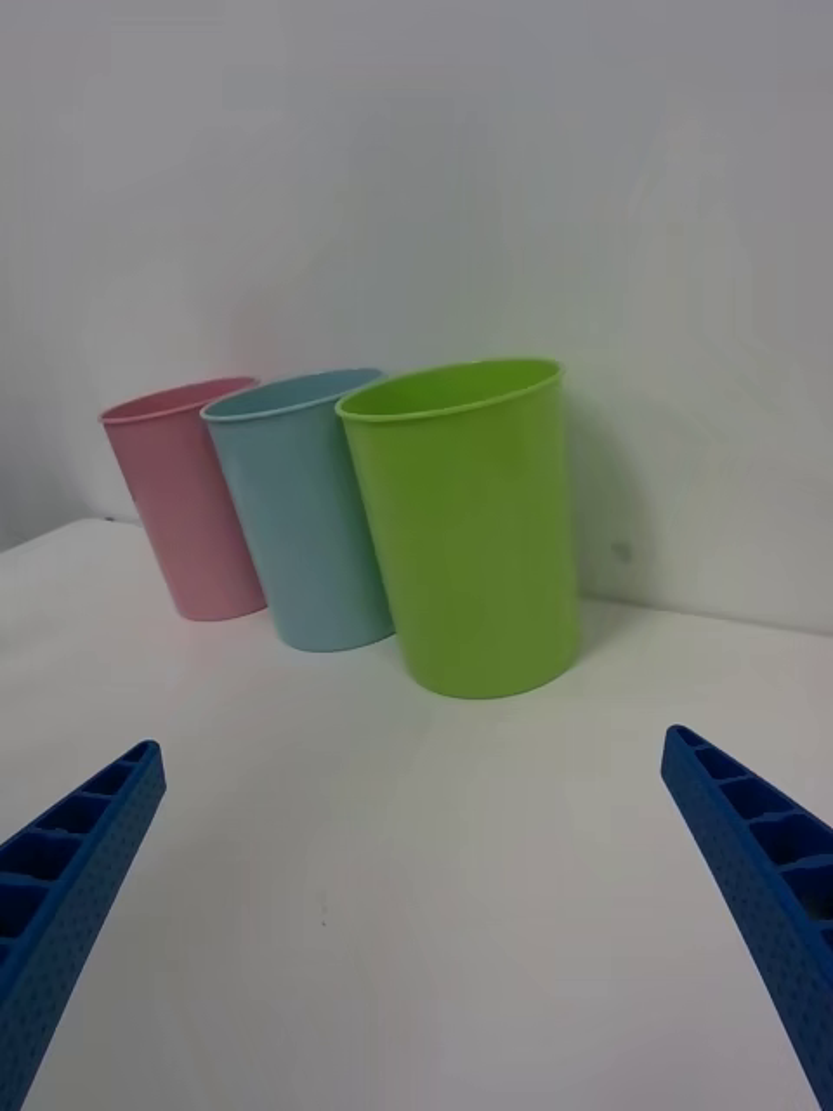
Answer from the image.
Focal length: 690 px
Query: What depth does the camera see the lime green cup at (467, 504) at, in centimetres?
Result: 44.9 centimetres or so.
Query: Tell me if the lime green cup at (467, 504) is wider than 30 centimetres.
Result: no
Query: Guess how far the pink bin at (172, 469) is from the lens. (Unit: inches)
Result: That's 25.3 inches.
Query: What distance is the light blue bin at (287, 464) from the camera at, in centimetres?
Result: Around 53.5 centimetres.
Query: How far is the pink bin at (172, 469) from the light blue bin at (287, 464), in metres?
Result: Looks like 0.167 metres.
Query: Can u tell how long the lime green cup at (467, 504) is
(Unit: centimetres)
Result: Looks like 26.6 centimetres.
